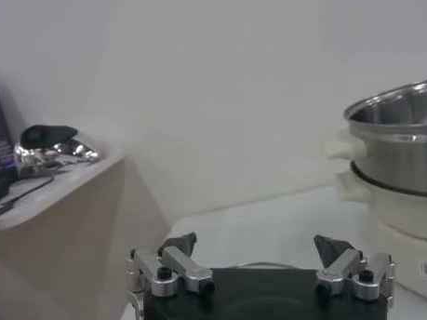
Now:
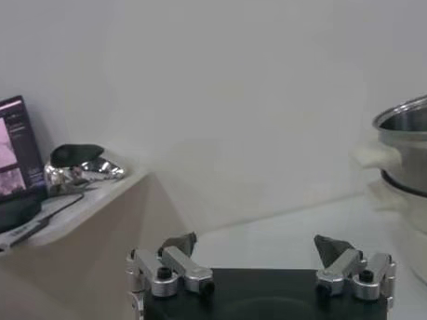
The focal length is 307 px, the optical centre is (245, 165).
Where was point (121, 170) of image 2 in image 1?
[95, 153]
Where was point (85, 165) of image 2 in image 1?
[57, 147]
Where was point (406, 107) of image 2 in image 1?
[378, 99]
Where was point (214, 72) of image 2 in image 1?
[193, 55]
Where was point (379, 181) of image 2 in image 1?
[347, 172]
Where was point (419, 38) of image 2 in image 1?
[399, 30]
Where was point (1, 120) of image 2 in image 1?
out of view
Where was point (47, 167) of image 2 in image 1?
[17, 148]
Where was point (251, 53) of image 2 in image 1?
[231, 38]
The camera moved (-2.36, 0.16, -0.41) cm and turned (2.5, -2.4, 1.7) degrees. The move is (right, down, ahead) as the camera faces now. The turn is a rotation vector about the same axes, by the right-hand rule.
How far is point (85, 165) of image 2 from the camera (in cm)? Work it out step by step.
In image 1: (57, 147)
Lens distortion: small
With the camera's turn undone = (57, 147) rotated by (-2.5, 2.4, -1.7) degrees = (74, 166)
Disparity in x = 74 − 85 = -11 px
Pixels from centre = 74 − 245 = -171 px
Depth = (focal length × move right − pixels from centre × move ahead) ÷ disparity = (307 × (-2.36) − (-171) × (-0.41)) ÷ (-11) = (-724.52 − 70.11) ÷ (-11) = -794.63 ÷ (-11) = 72.2 cm
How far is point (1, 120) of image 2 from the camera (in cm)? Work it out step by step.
In image 1: out of view, so can't triangulate
Depth by eye ≈ 76.5 cm
